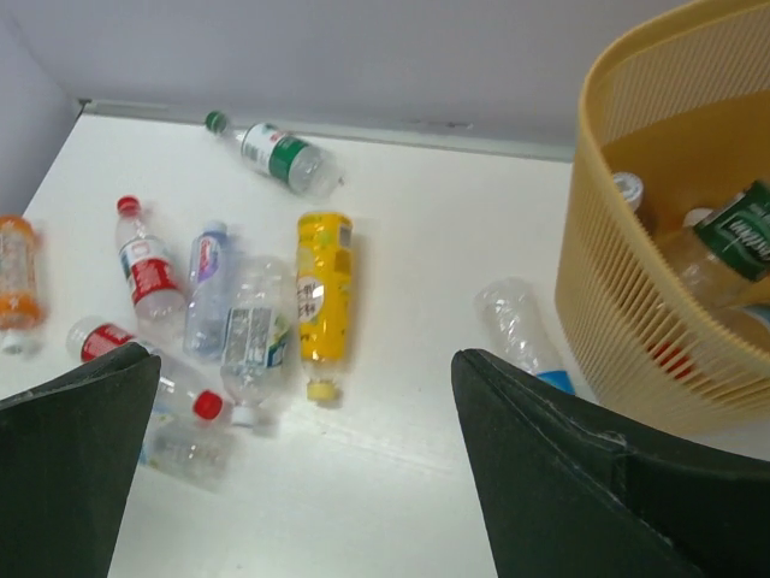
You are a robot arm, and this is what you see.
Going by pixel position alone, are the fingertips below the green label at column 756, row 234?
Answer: yep
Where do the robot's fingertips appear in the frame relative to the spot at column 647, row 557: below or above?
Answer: above
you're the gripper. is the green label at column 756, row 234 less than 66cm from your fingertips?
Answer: yep
